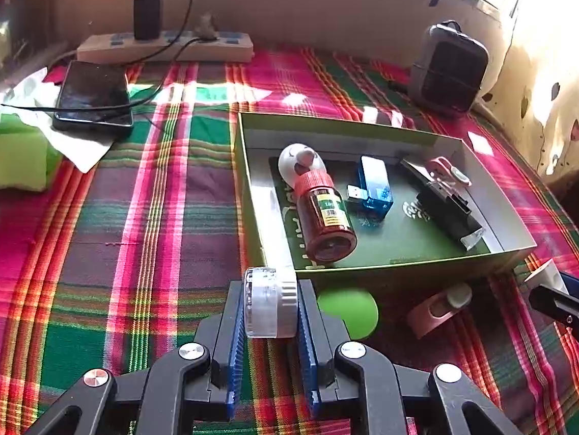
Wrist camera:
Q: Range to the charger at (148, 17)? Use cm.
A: approximately 35.6 centimeters
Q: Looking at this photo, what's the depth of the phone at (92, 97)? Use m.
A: approximately 0.257 meters
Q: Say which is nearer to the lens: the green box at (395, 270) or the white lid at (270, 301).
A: the white lid
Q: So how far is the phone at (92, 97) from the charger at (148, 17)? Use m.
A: approximately 0.186 meters
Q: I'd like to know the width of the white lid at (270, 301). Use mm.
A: approximately 19 millimeters
